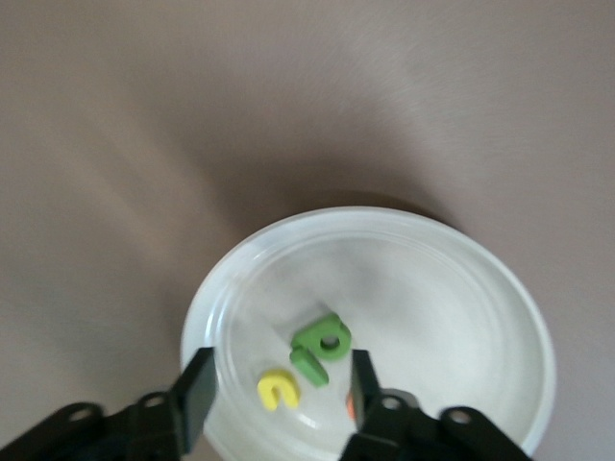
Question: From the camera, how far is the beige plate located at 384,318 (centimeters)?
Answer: About 21.2 cm.

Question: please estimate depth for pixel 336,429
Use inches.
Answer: Its depth is about 9.3 in.

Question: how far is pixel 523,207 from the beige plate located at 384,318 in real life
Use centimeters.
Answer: Straight line: 9.4 cm.

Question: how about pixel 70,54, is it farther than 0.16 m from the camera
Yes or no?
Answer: yes

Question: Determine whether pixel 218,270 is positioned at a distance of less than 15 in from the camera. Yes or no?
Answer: yes

